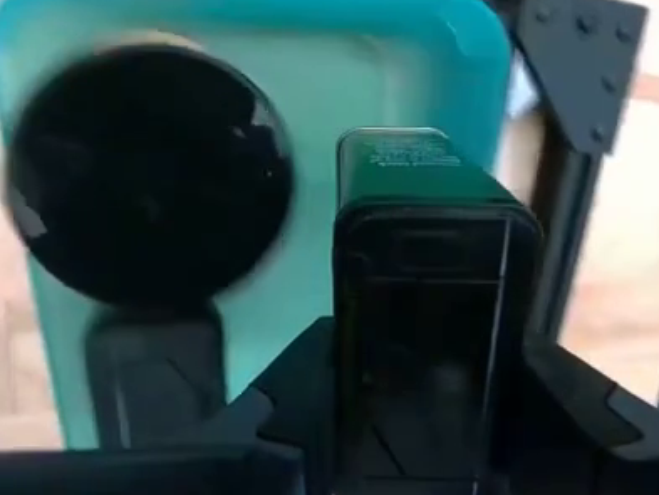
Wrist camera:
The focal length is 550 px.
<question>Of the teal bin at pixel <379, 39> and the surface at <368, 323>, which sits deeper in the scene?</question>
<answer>the teal bin at pixel <379, 39></answer>
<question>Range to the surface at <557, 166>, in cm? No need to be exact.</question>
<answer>23 cm</answer>
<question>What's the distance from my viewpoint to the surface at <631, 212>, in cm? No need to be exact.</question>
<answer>27 cm</answer>
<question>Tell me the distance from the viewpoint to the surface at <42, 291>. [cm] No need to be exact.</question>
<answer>19 cm</answer>
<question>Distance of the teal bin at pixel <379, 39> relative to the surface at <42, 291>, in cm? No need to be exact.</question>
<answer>15 cm</answer>
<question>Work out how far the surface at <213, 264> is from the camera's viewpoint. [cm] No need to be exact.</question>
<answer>10 cm</answer>
